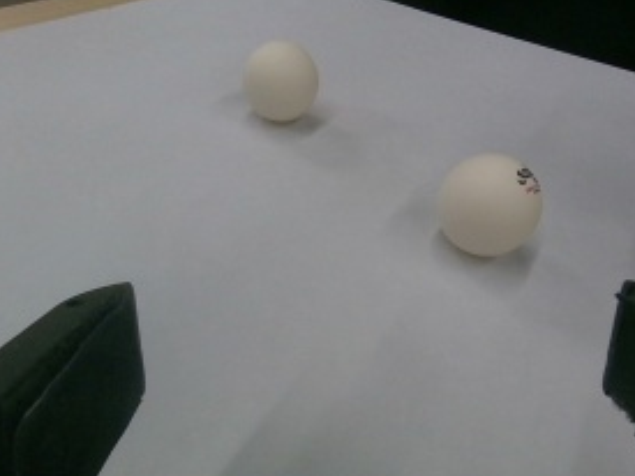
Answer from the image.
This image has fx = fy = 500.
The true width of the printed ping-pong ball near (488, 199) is 3.6 centimetres.
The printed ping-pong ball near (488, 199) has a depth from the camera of 18.1 centimetres.
